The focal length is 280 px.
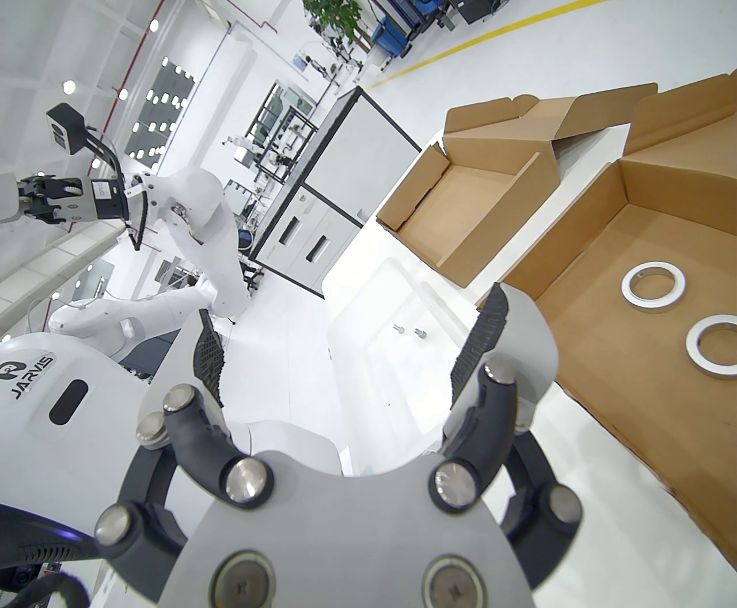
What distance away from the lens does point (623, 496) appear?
20.1 centimetres

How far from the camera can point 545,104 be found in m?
0.589

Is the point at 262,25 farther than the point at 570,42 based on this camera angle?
Yes

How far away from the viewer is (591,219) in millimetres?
297

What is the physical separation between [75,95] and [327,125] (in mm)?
4956

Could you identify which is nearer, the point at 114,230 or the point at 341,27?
the point at 341,27

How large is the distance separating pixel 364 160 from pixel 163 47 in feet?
18.511

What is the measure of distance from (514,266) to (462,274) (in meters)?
0.120

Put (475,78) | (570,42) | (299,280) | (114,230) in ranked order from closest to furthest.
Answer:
(299,280) → (570,42) → (475,78) → (114,230)

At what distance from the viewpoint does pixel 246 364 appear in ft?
11.251

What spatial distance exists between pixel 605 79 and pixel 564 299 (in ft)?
5.576

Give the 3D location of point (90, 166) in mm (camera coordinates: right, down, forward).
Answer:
(-4519, -2223, 4495)

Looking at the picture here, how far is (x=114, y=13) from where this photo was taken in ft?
10.640

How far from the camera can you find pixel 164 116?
15.175 feet

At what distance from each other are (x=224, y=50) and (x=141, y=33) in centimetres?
120.5

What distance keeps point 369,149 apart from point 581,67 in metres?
1.416

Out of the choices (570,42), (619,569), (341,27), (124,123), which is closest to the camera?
(619,569)

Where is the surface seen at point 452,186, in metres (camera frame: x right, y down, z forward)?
(0.215, -0.240, 0.594)

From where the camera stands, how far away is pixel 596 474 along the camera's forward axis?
223mm

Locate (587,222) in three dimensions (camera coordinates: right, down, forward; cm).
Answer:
(26.7, -8.4, 29.8)

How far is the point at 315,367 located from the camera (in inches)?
81.81

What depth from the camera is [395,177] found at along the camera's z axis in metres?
1.095
